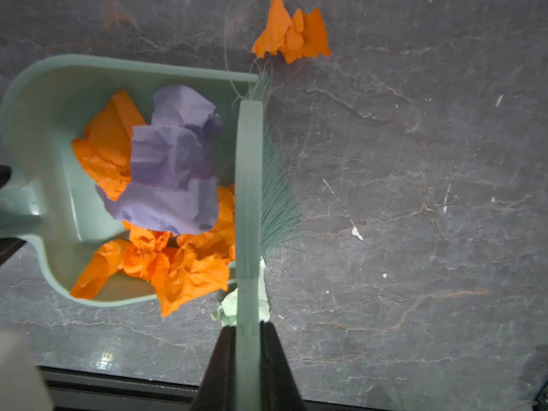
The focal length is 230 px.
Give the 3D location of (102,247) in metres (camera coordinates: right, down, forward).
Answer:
(-0.117, 0.027, 0.144)

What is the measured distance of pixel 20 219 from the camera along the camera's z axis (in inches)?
4.10

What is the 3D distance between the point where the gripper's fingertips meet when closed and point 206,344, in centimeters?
15.0

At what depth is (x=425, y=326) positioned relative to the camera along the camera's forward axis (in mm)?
269

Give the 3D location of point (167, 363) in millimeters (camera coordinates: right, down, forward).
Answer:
(-102, 142, 210)

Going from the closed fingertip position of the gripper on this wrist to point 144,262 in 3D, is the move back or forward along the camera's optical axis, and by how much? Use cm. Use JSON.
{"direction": "forward", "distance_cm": 5.4}

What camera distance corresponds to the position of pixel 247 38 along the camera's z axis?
154 millimetres

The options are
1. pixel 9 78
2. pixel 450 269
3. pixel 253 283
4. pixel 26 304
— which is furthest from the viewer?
pixel 450 269

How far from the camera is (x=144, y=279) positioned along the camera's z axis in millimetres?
154

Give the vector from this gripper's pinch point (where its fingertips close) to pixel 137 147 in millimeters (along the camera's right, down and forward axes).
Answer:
(-56, -78, 14)

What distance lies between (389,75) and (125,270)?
0.235 m

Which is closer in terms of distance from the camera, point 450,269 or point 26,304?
point 26,304

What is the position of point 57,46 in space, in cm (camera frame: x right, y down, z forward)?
(-13.6, -9.4, 12.9)

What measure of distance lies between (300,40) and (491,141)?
0.620 ft

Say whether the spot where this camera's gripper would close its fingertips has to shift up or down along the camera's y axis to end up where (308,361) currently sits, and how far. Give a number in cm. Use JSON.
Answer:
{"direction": "down", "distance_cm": 10.2}

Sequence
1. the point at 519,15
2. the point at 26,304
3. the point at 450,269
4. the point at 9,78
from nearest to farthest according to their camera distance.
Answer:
the point at 9,78
the point at 26,304
the point at 519,15
the point at 450,269

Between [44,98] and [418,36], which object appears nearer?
[44,98]

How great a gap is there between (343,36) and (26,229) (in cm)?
22.5

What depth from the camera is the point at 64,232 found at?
5.15 inches

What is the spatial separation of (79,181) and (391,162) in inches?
9.22

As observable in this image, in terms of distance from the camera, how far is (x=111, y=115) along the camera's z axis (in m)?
0.121

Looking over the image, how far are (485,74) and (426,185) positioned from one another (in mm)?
88

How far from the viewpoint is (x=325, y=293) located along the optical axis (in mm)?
227

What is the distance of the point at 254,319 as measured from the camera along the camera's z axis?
3.10 inches

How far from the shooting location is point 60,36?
12.8 centimetres

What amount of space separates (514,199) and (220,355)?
0.983 feet
